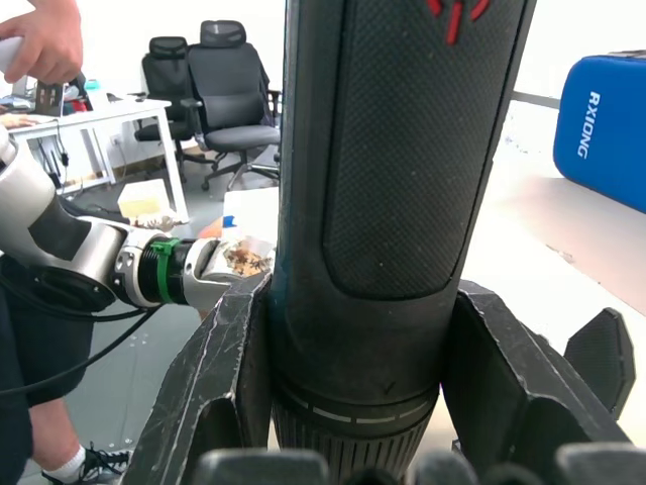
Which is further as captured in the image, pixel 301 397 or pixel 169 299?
pixel 169 299

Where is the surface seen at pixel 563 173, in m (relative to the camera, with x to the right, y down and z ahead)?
(0.415, -0.108, 0.681)

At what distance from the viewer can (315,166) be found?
0.192 ft

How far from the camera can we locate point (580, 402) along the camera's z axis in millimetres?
56

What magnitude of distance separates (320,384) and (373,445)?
1.8 cm

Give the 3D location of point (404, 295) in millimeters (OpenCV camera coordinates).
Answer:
(13, 10, 64)

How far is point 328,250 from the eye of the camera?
61mm

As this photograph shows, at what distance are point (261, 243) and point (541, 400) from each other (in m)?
0.26

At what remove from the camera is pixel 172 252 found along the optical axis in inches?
11.83

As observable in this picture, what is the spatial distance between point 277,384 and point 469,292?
42mm

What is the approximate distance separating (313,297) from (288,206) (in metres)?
0.02

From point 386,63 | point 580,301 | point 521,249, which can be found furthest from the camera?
point 521,249

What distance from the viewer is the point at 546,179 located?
27.05 inches

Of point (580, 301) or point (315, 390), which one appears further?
point (580, 301)

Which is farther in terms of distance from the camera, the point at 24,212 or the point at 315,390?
the point at 24,212

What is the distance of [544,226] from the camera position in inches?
20.68

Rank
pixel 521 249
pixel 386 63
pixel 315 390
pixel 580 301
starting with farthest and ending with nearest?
pixel 521 249
pixel 580 301
pixel 315 390
pixel 386 63

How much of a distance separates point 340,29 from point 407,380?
60 millimetres

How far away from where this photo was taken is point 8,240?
274 millimetres

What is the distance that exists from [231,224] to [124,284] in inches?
11.07

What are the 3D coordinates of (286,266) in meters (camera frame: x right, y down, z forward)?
(-0.007, 0.005, 0.067)

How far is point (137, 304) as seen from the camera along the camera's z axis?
31.0 cm

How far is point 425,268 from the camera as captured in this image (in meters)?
0.06
